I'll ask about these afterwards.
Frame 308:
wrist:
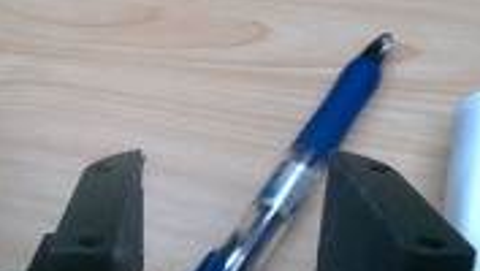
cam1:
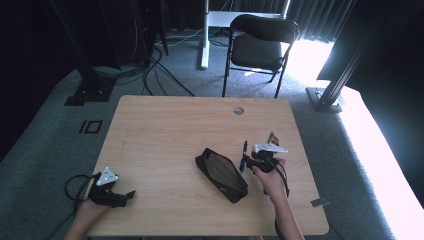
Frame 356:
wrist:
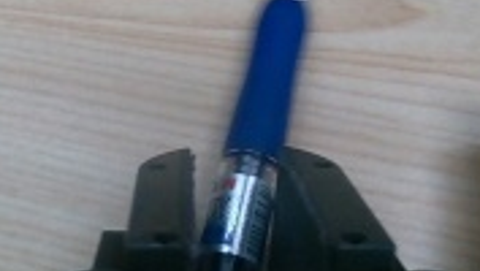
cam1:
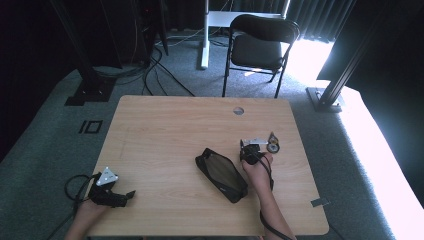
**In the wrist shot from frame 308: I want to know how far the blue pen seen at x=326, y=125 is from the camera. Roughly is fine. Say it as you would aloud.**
Seventeen centimetres

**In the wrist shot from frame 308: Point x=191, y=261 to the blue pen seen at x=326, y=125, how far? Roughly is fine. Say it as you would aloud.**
Five centimetres

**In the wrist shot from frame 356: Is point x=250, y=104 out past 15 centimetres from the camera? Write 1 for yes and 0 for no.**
0

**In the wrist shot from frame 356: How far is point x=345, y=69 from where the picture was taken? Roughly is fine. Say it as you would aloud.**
Thirteen centimetres

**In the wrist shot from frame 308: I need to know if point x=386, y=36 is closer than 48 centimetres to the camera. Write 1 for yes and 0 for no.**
1

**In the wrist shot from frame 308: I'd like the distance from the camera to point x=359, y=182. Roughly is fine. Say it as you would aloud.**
Nine centimetres

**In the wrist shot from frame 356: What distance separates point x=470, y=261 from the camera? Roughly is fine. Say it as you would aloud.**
Eleven centimetres

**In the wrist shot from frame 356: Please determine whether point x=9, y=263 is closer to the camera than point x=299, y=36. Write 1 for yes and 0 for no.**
1

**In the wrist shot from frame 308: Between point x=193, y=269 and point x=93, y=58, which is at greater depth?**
Point x=93, y=58

